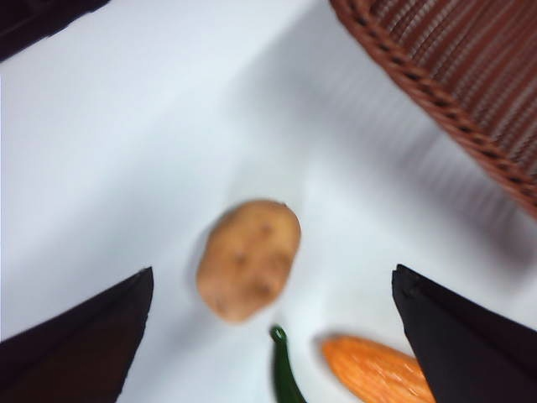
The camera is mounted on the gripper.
How far are the fingers' ends from the potato at (x=249, y=259) in millimeters? Answer in JSON.
=> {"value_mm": 128}
